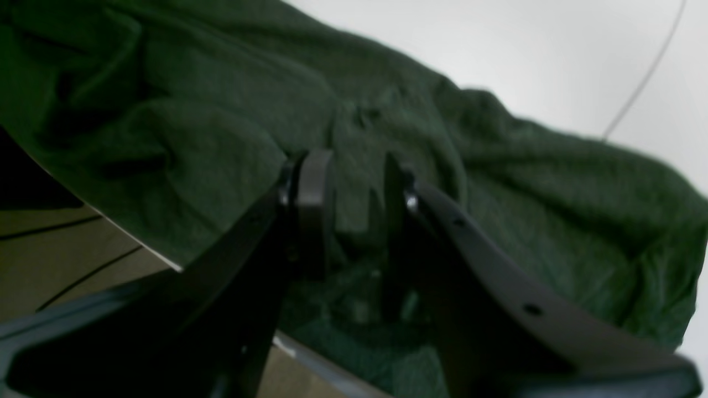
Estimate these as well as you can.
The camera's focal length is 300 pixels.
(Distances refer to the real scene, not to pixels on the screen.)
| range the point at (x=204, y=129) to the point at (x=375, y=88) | 10.1 cm |
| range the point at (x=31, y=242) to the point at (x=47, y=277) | 16.5 cm |
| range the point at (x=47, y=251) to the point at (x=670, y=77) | 184.6 cm |
